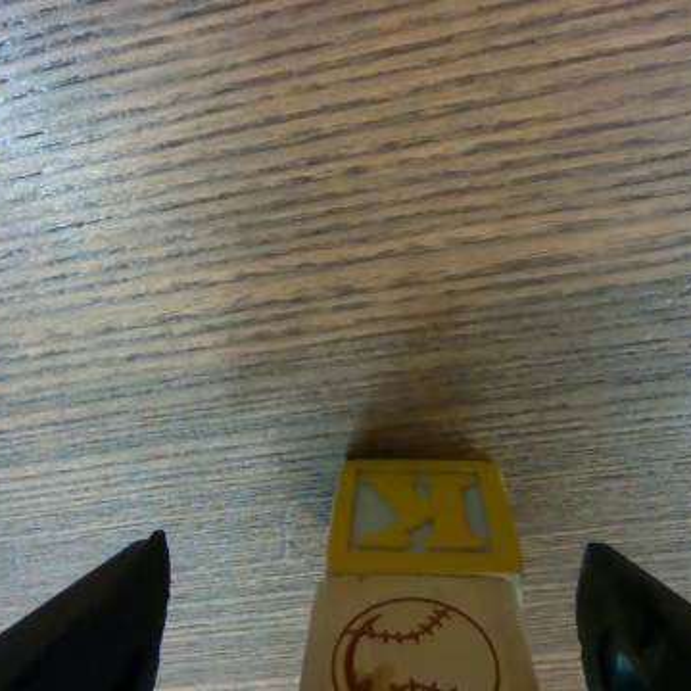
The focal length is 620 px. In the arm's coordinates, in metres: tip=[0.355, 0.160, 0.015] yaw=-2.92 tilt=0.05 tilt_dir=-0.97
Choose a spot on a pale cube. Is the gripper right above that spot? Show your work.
Pale cube: pixel (423, 574)
Where the gripper would land: (370, 572)
Gap right in the picture ~ 0.007 m
Gap up in the picture ~ 0.005 m
Picture right, in the arm's axes = (cos(yaw), sin(yaw)) = (cos(-2.92), sin(-2.92)) = (-0.976, -0.220)
Picture up, in the arm's axes = (-sin(yaw), cos(yaw)) = (0.220, -0.976)
Move = gap right * picture right + gap up * picture up = 0.007 * (-0.976, -0.220) + 0.005 * (0.220, -0.976) = (-0.006, -0.006) m
Target = tip + move = (0.355, 0.160) + (-0.006, -0.006) = (0.349, 0.154) m
Length of the move = sqrt((-0.006)**2 + (-0.006)**2) = 0.008 m
Lined up (within 0.02 m)? 0.008 < 0.02, so yes
